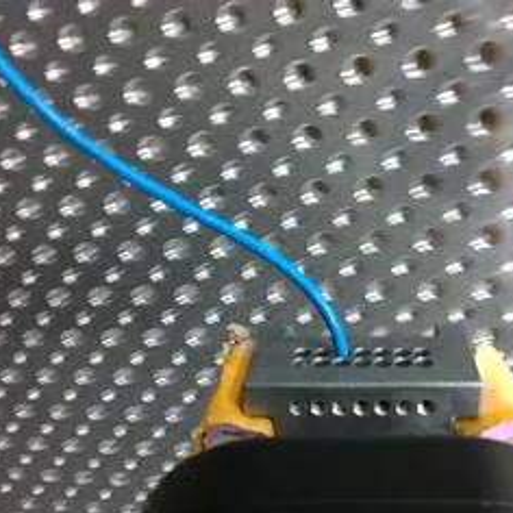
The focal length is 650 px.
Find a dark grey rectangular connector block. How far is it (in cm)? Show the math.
Position in the image: (390, 392)
Opposite edges: (246, 384), (478, 381)
Span in pixels = √((478 - 246)² + (384 - 381)²) = 232 px
Real span ≈ 4.0 cm
Depth = focal length × real span / span in pixels = 650 × 4.0 / 232 = 11.2 cm
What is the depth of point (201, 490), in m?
0.079
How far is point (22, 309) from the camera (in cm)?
28.9
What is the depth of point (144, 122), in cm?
23.7
